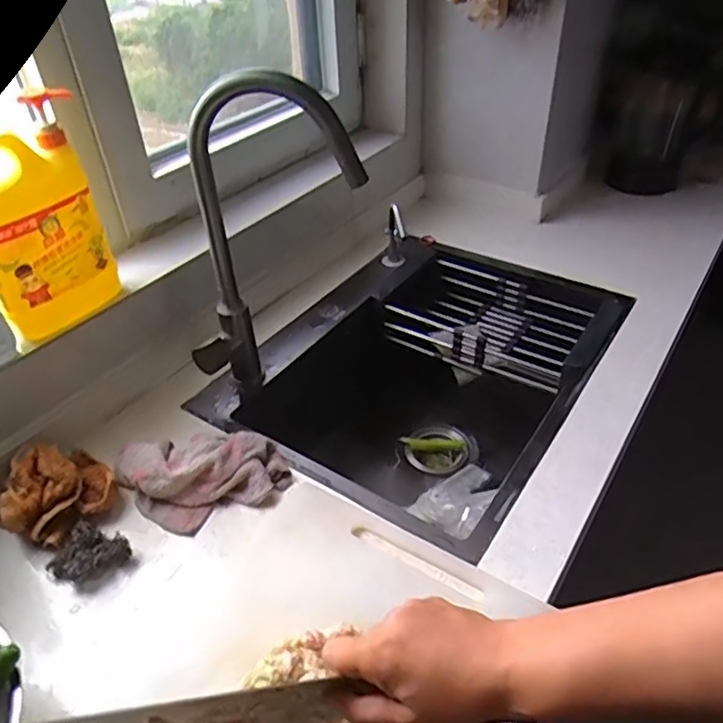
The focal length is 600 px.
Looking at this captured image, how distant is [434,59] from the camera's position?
1.269 m

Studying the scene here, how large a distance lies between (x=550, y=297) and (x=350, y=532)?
679mm

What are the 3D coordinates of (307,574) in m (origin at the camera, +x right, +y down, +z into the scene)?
(-0.060, 0.235, 0.667)

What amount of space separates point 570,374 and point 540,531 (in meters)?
0.329

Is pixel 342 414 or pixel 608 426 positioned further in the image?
pixel 342 414

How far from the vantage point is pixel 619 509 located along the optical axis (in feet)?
6.625

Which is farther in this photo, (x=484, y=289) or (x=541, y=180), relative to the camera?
(x=541, y=180)

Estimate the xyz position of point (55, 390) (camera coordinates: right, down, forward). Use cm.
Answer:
(-46.9, 4.5, 92.8)

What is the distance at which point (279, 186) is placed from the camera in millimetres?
1178

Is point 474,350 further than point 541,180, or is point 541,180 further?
point 541,180

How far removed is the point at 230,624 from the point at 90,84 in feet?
2.376

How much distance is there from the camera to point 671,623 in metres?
0.338

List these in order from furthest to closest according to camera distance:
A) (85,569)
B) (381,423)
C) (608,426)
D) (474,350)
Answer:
1. (381,423)
2. (474,350)
3. (608,426)
4. (85,569)

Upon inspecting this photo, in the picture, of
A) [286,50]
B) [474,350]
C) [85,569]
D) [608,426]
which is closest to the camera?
[85,569]

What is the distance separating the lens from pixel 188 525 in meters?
0.714

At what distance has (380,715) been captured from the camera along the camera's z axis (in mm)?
370

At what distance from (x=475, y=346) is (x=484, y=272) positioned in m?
0.249

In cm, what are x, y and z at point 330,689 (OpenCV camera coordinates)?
(-2.0, 20.9, 38.6)

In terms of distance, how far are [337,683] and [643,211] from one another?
1333mm

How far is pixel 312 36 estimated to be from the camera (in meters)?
1.309

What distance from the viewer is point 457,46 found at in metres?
1.192

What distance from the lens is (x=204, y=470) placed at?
72.7cm

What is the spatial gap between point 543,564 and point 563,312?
2.004ft
